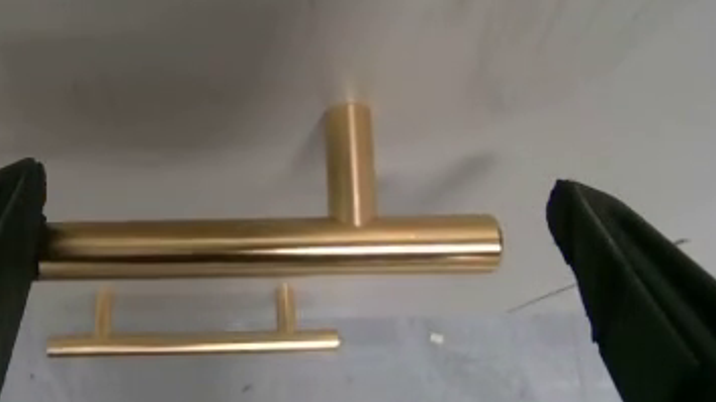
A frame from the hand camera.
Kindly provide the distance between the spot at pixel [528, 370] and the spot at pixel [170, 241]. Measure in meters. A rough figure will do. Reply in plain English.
My estimate is 0.48 m.
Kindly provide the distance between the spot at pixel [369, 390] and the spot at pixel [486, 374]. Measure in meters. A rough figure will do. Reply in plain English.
My estimate is 0.09 m.
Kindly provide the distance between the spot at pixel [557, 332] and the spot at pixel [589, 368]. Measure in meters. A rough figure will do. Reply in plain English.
My estimate is 0.04 m.
